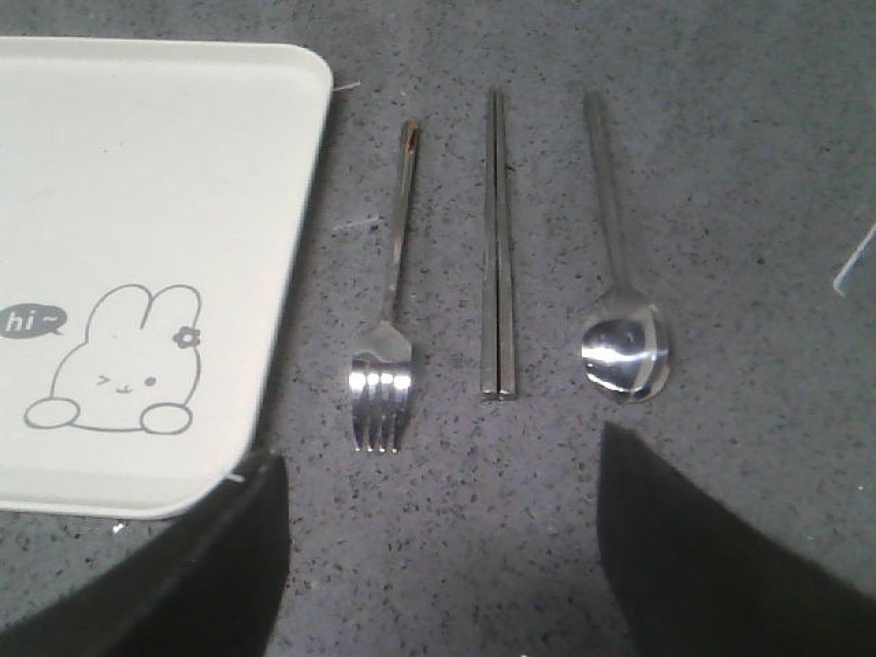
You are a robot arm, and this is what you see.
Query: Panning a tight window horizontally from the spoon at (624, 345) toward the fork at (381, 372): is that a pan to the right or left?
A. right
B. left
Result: B
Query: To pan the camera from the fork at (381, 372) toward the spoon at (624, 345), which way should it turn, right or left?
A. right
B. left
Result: A
